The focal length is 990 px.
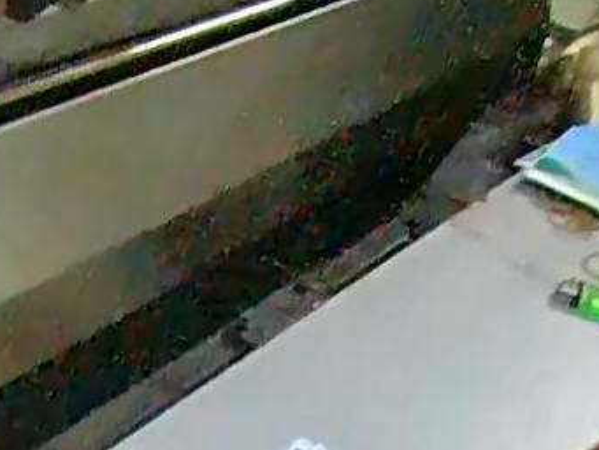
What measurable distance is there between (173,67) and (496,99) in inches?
44.54

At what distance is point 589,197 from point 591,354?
19.1 cm

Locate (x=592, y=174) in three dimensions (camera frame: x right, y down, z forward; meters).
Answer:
(0.260, -0.044, 0.890)

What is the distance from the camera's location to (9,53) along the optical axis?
0.595 metres

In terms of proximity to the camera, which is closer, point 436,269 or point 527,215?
point 436,269

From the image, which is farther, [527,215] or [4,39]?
[527,215]

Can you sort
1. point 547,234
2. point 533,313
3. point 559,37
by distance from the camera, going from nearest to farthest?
point 533,313, point 547,234, point 559,37

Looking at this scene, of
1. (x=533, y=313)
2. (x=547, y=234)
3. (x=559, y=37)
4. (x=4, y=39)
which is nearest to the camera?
(x=4, y=39)

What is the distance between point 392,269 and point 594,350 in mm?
158

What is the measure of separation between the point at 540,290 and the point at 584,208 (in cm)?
13.7

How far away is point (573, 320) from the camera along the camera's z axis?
74.4cm

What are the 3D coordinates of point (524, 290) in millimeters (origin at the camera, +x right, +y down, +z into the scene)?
(171, 50, 761)

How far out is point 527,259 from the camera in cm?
79.8

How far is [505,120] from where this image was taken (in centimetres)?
181.1

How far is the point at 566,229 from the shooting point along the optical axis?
2.786ft

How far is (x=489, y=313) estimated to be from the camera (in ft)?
2.423

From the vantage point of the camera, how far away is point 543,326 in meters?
0.739

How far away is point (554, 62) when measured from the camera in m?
1.596

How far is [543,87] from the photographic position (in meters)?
1.687

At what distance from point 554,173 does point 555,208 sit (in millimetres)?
46

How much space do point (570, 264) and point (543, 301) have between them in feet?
0.245

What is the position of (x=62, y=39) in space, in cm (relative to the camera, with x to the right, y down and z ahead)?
(-15.1, -11.8, 62.6)

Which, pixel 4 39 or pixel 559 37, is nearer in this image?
pixel 4 39
